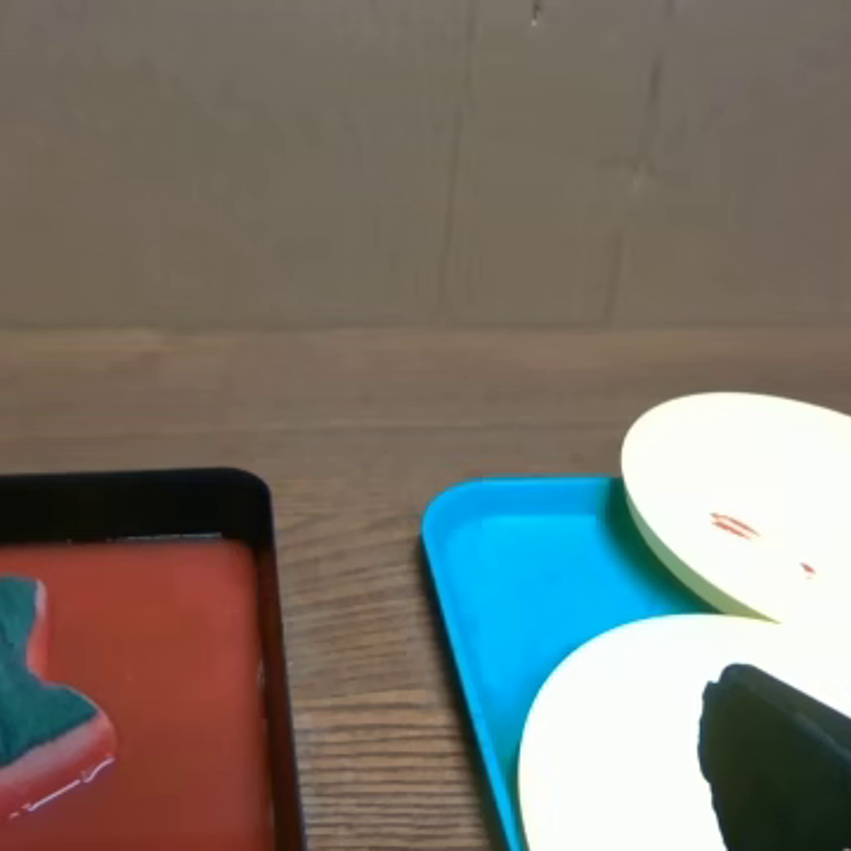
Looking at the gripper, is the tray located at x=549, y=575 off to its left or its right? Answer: right
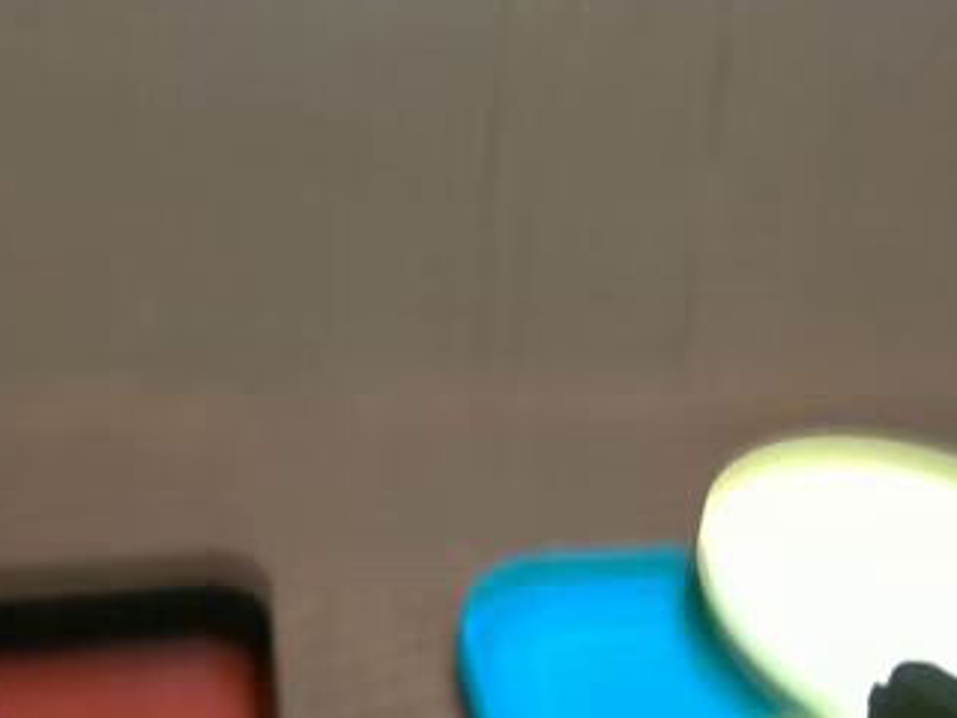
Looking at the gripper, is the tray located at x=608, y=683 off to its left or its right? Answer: right
